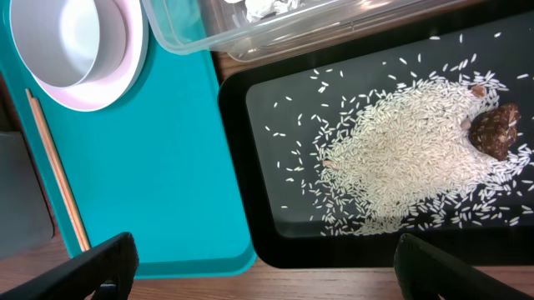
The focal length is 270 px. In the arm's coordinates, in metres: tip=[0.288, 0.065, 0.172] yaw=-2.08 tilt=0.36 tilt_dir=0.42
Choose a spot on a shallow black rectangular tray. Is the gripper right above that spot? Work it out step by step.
Shallow black rectangular tray: pixel (488, 245)
Where the gripper would land: (318, 148)
Gap right in the picture ≈ 0.142 m
Gap up in the picture ≈ -0.067 m
Picture right, in the arm's axes = (cos(yaw), sin(yaw)) = (cos(-2.08), sin(-2.08)) = (-0.487, -0.873)
Picture up, in the arm's axes = (-sin(yaw), cos(yaw)) = (0.873, -0.487)
Move = gap right × picture right + gap up × picture up = 0.142 × (-0.487, -0.873) + (-0.067) × (0.873, -0.487) = (-0.128, -0.091) m
Goal = tip + move = (0.288, 0.065) + (-0.128, -0.091) = (0.160, -0.026) m
Distance to move = √((-0.128)² + (-0.091)²) = 0.157 m
Lined up (within 0.02 m)? 0.157 ≥ 0.02, so no
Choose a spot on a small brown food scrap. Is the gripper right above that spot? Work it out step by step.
Small brown food scrap: pixel (494, 130)
Where the gripper would land: (318, 148)
Gap right in the picture ≈ 0.124 m
Gap up in the picture ≈ 0.028 m
Picture right, in the arm's axes = (cos(yaw), sin(yaw)) = (cos(-2.08), sin(-2.08)) = (-0.487, -0.873)
Picture up, in the arm's axes = (-sin(yaw), cos(yaw)) = (0.873, -0.487)
Move = gap right × picture right + gap up × picture up = 0.124 × (-0.487, -0.873) + 0.028 × (0.873, -0.487) = (-0.036, -0.122) m
Goal = tip + move = (0.288, 0.065) + (-0.036, -0.122) = (0.252, -0.057) m
Distance to move = √((-0.036)² + (-0.122)²) = 0.127 m
Lined up (within 0.02 m)? 0.127 ≥ 0.02, so no
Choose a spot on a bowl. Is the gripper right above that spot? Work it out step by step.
Bowl: pixel (68, 32)
Where the gripper would land: (318, 148)
Gap right in the picture ≈ -0.297 m
Gap up in the picture ≈ 0.120 m
Picture right, in the arm's axes = (cos(yaw), sin(yaw)) = (cos(-2.08), sin(-2.08)) = (-0.487, -0.873)
Picture up, in the arm's axes = (-sin(yaw), cos(yaw)) = (0.873, -0.487)
Move = gap right × picture right + gap up × picture up = -0.297 × (-0.487, -0.873) + 0.120 × (0.873, -0.487) = (0.249, 0.201) m
Goal = tip + move = (0.288, 0.065) + (0.249, 0.201) = (0.537, 0.266) m
Distance to move = √(0.249² + 0.201²) = 0.320 m
Lined up (within 0.02 m)? 0.320 ≥ 0.02, so no
